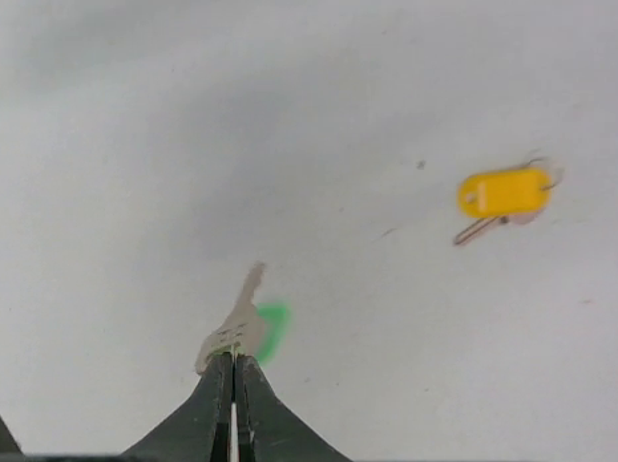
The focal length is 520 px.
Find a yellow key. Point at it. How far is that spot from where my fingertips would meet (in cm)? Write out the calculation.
Where the fingertips would meet: at (234, 365), depth ≈ 14.9 cm
Yellow key: at (517, 190), depth ≈ 26.9 cm
Ahead = object depth - fingertip depth = 26.9 - 14.9 = 12.0 cm
Right of the fingertips ≈ 14.7 cm
Down from the fingertips ≈ -7.7 cm
Distance = sqrt(ahead^2 + right^2 + down^2) = sqrt(12.0^2 + 14.7^2 + (-7.7)^2) = 20.5 cm
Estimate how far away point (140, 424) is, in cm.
28.3
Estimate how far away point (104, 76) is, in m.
0.230
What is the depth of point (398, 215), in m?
0.271
